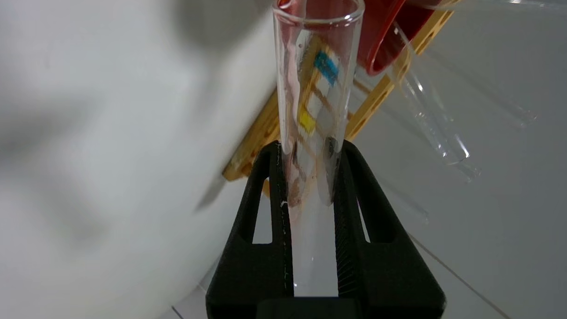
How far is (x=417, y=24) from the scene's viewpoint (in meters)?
0.178

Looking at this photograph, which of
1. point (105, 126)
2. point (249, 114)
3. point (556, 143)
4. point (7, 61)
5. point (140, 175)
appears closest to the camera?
point (7, 61)

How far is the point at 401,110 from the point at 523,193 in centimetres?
19.6

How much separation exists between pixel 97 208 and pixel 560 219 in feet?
1.725

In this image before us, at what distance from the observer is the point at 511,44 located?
0.397 meters

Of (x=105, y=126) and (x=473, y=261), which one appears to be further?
(x=473, y=261)

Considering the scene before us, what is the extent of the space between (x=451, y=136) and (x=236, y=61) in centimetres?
35.1

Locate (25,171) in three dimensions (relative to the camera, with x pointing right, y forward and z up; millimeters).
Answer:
(-123, 143, -6)

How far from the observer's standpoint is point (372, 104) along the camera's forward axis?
265 millimetres

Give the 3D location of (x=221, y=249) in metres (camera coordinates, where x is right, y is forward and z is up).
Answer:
(-0.127, 0.620, -0.183)

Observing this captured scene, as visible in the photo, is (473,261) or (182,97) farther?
(473,261)

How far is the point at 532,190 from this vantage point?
0.403 m

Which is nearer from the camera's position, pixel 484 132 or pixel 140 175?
pixel 140 175

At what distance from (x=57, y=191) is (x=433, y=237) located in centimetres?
46.9

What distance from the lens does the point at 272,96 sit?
1.004 feet

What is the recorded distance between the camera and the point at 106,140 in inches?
6.77

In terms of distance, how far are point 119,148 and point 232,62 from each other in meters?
0.095

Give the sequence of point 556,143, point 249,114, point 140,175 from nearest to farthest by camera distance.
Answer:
point 140,175, point 249,114, point 556,143

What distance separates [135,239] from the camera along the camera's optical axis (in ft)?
0.927

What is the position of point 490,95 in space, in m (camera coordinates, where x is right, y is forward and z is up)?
(0.280, 0.412, 0.087)

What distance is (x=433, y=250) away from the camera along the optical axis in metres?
0.462

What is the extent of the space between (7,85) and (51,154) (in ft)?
0.144

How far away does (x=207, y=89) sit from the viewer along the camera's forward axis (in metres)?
0.216
